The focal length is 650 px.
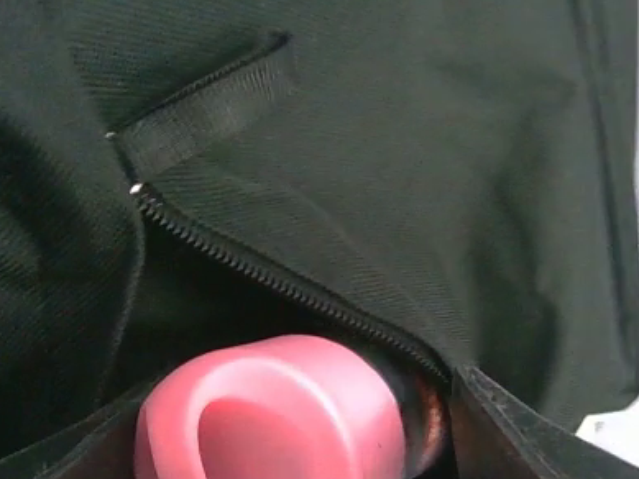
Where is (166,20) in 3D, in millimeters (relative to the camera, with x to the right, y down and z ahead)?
(-32, -46, 141)

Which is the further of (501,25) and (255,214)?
(501,25)

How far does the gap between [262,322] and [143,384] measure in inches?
1.44

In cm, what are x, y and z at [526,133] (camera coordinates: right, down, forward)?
(7.6, -3.9, 23.8)

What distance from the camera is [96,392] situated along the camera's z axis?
0.124m

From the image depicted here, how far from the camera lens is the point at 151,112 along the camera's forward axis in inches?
5.22

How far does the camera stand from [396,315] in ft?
0.510

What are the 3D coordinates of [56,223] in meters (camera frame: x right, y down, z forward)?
(-0.046, -0.003, 0.114)

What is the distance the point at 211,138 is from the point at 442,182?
9.6 centimetres

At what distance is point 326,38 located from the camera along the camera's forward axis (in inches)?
6.87

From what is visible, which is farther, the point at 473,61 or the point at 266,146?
the point at 473,61

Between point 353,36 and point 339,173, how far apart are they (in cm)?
3.7

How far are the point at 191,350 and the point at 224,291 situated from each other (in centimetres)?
1.6

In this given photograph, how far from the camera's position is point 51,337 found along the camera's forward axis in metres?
0.119

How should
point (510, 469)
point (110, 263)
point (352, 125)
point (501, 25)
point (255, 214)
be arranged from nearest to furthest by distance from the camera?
point (510, 469) → point (110, 263) → point (255, 214) → point (352, 125) → point (501, 25)

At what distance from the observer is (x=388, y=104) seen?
0.193 metres

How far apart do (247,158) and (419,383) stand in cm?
6.7

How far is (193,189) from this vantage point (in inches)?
5.43

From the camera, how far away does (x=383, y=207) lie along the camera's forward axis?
0.627 ft

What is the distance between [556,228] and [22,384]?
0.631 ft

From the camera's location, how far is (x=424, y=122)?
0.205 metres

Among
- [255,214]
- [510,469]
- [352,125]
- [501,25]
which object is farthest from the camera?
[501,25]

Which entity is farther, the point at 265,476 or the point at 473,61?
the point at 473,61
